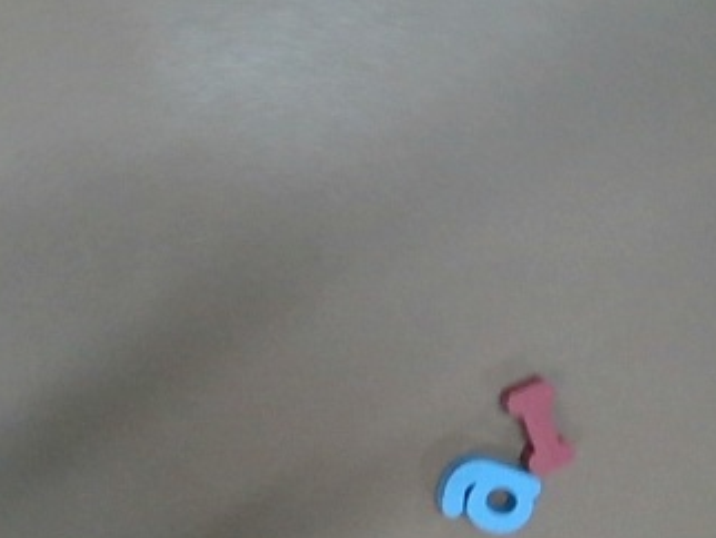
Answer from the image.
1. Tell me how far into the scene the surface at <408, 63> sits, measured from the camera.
286 mm
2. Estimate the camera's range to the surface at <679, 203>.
306 mm
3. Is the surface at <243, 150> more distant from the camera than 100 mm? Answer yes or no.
Yes
